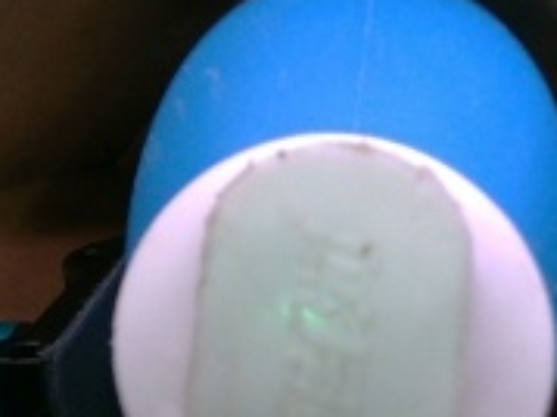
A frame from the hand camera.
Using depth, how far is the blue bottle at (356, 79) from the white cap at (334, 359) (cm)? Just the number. 3.5
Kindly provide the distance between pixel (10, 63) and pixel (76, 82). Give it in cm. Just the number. 3.3
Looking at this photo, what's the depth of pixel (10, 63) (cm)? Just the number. 11.7
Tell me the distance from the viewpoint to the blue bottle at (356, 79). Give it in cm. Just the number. 7.9
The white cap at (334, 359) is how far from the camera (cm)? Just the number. 5.9
